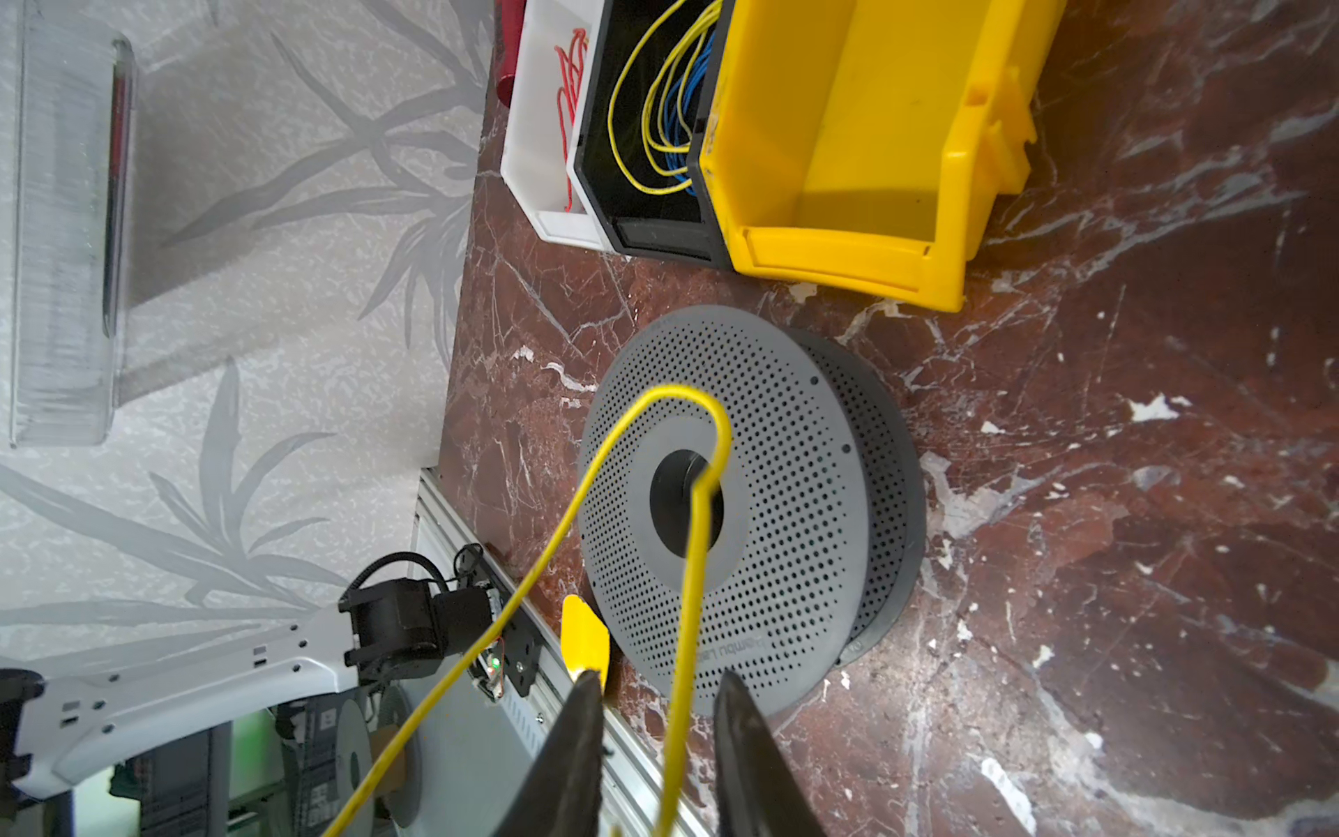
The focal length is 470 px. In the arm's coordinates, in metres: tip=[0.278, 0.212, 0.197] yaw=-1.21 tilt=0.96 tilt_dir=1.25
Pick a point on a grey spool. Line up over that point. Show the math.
Grey spool: pixel (895, 489)
Where the gripper would land: (945, 558)
Offset right in the picture: about -0.020 m
Offset up in the picture: about 0.029 m
Picture right, in the arm's axes = (cos(yaw), sin(yaw)) = (cos(-1.21), sin(-1.21)) = (0.353, -0.936)
Picture up, in the arm's axes = (-sin(yaw), cos(yaw)) = (0.936, 0.353)
Move = offset right * picture right + offset up * picture up = -0.020 * (0.353, -0.936) + 0.029 * (0.936, 0.353) = (0.020, 0.029) m
Target = tip + move = (0.278, 0.212) + (0.020, 0.029) = (0.298, 0.241) m
Distance to move = sqrt(0.020^2 + 0.029^2) = 0.035 m
Lined up before the move (within 0.02 m)? 0.035 >= 0.02, so no
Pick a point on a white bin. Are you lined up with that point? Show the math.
White bin: pixel (537, 172)
Where the gripper would land: (945, 558)
Offset right in the picture: about -0.289 m
Offset up in the picture: about 0.282 m
Picture right, in the arm's axes = (cos(yaw), sin(yaw)) = (cos(-1.21), sin(-1.21)) = (0.353, -0.936)
Picture up, in the arm's axes = (-sin(yaw), cos(yaw)) = (0.936, 0.353)
Move = offset right * picture right + offset up * picture up = -0.289 * (0.353, -0.936) + 0.282 * (0.936, 0.353) = (0.162, 0.370) m
Target = tip + move = (0.278, 0.212) + (0.162, 0.370) = (0.440, 0.582) m
Distance to move = sqrt(0.162^2 + 0.370^2) = 0.404 m
Lined up (within 0.02 m)? 0.404 >= 0.02, so no
